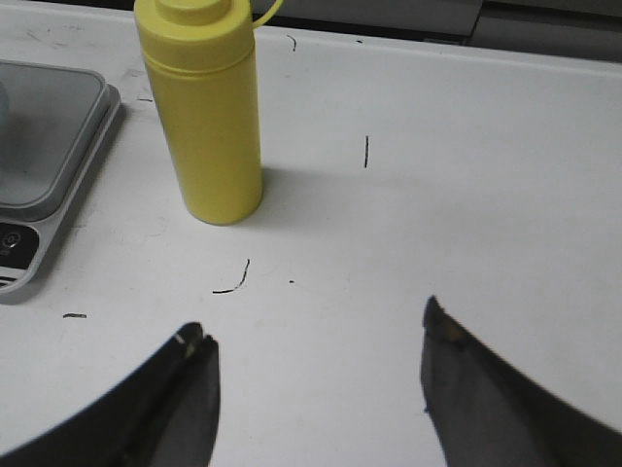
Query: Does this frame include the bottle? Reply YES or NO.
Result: YES
